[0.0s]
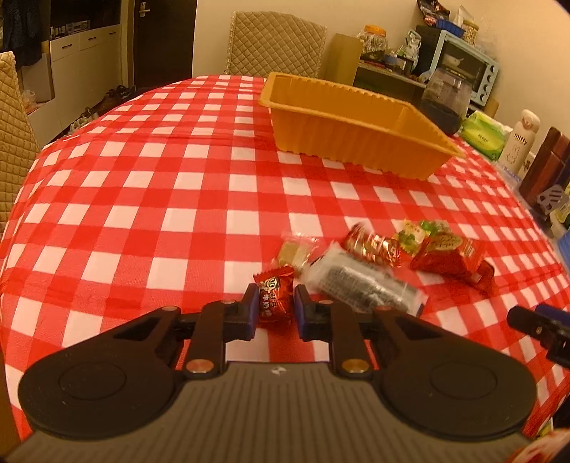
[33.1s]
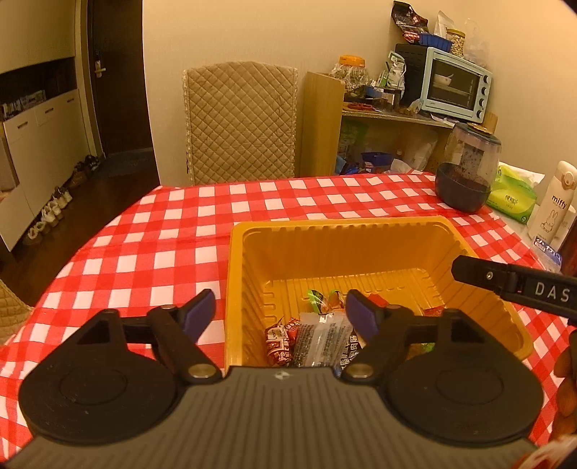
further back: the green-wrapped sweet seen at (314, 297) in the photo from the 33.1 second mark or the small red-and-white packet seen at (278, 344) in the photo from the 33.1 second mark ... The green-wrapped sweet.
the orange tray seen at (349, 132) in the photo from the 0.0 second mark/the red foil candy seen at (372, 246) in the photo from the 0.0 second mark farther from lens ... The orange tray.
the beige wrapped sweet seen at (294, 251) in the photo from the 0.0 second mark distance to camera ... 19.7 cm.
